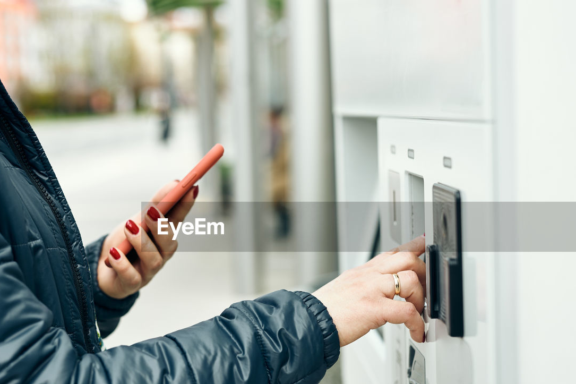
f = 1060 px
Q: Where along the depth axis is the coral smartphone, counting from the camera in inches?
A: ~38.1 inches
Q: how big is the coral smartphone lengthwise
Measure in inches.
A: ~5.9 inches
